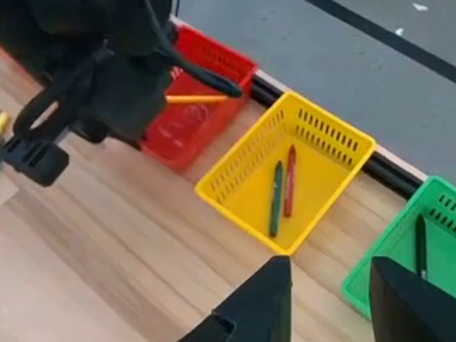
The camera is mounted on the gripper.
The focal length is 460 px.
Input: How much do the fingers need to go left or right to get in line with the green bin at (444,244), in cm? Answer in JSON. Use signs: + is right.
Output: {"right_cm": 14.4}
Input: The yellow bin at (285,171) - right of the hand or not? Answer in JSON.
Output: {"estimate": false}
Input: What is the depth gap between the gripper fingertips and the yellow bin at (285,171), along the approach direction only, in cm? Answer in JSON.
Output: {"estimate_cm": 38.6}
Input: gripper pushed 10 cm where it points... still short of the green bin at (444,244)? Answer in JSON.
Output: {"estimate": true}
